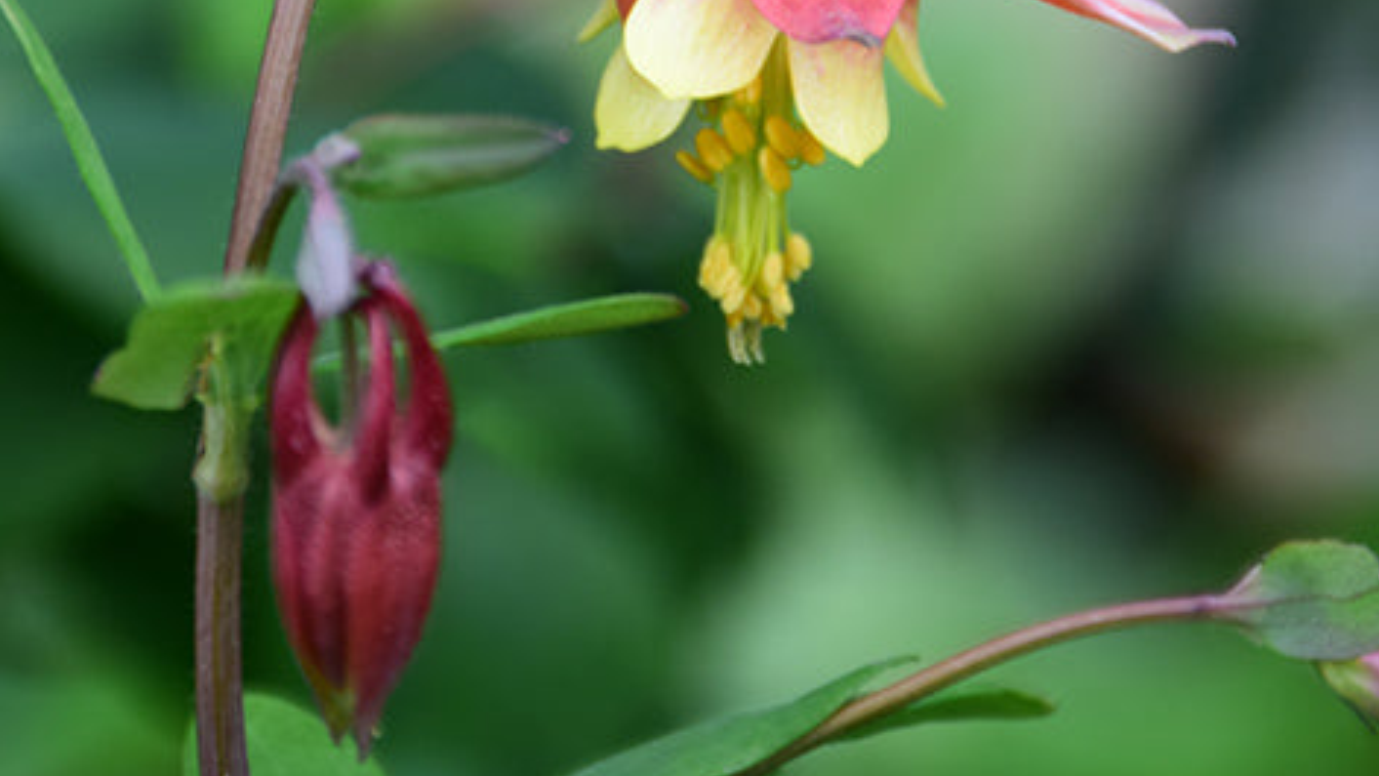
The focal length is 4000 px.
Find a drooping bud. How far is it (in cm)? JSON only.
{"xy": [355, 502], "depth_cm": 16.8}
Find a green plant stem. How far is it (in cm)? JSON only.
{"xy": [832, 733], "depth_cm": 18.1}
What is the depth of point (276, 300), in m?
0.168
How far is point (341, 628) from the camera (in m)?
0.169
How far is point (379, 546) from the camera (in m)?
0.168
